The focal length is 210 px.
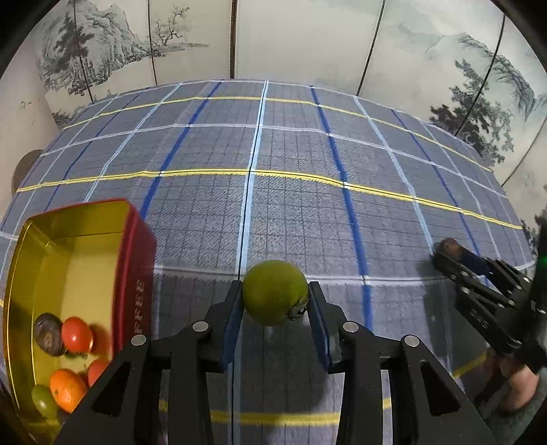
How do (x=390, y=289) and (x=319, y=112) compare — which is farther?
(x=319, y=112)

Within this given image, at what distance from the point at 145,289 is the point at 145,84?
1153 millimetres

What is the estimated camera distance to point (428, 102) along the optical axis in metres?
0.55

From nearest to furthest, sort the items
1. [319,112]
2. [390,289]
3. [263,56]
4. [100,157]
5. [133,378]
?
[133,378] → [390,289] → [100,157] → [319,112] → [263,56]

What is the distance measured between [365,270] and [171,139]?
28.3 centimetres

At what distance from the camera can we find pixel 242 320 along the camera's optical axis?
0.455 feet

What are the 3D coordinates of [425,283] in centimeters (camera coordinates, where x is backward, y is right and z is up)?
(-16.5, 15.2, -5.2)

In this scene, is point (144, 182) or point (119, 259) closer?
point (119, 259)

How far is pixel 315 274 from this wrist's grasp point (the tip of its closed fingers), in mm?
46

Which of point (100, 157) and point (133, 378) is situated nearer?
point (133, 378)

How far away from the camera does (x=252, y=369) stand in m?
0.12

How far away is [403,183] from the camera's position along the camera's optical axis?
0.24 m

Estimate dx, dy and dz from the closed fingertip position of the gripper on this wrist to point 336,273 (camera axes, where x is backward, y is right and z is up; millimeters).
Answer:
(-34, 51, 0)

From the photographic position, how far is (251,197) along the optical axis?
198mm

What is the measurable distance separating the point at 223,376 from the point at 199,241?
0.11 metres

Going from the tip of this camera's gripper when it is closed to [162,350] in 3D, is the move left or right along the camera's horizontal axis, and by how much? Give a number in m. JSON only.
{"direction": "left", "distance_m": 0.042}

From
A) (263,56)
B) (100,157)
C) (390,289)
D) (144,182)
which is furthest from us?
(263,56)

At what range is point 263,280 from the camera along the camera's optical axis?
10.2 cm

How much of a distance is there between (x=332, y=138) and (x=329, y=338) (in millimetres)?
273

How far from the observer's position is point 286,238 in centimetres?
17.8

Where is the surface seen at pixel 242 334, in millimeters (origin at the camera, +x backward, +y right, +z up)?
(-133, -22, -72)

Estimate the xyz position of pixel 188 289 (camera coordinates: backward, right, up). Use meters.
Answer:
(-0.146, -0.065, -0.044)

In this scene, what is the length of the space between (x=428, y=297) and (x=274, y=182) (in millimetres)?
198

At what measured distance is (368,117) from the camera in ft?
1.12

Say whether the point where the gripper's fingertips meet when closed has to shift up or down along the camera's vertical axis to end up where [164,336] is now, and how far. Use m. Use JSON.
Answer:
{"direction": "down", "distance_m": 0.042}

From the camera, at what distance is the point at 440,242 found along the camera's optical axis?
0.20 m

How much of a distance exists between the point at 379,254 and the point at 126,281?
20.4 cm
